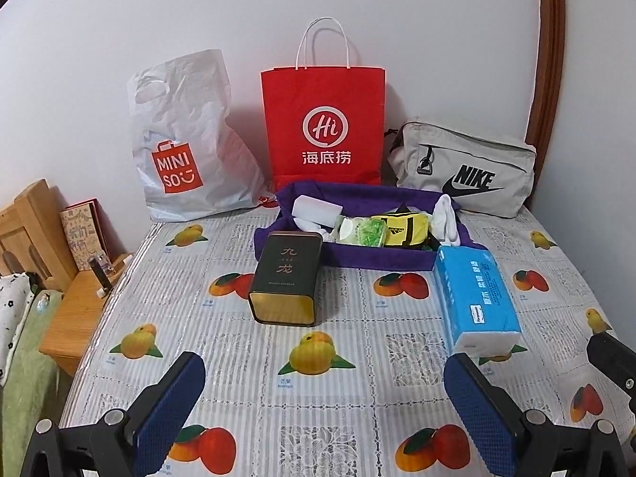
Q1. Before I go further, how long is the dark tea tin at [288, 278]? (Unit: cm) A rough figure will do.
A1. 13cm.

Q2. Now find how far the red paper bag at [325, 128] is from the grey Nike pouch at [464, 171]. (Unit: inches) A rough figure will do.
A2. 12in.

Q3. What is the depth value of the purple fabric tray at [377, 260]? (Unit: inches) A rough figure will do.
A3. 17in.

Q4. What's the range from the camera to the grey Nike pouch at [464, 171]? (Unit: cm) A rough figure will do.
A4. 53cm.

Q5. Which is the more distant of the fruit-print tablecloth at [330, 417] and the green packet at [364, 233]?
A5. The green packet.

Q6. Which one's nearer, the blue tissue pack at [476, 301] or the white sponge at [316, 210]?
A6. The blue tissue pack.

